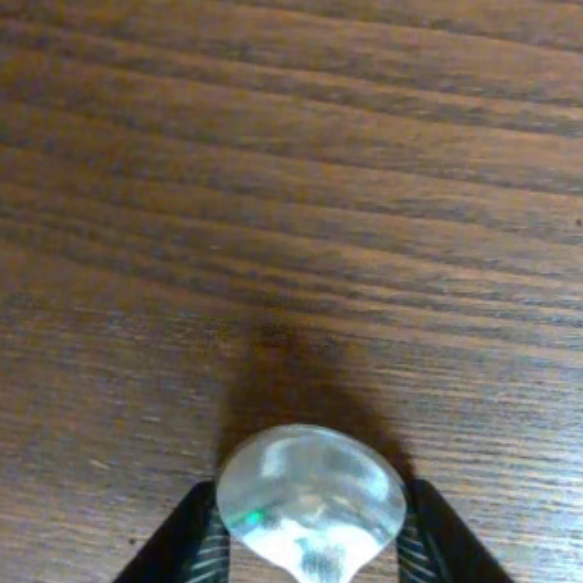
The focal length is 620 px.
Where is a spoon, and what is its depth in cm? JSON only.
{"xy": [310, 493], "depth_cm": 8.7}
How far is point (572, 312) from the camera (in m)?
0.088
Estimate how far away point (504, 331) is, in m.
0.090
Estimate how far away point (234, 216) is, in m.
0.088
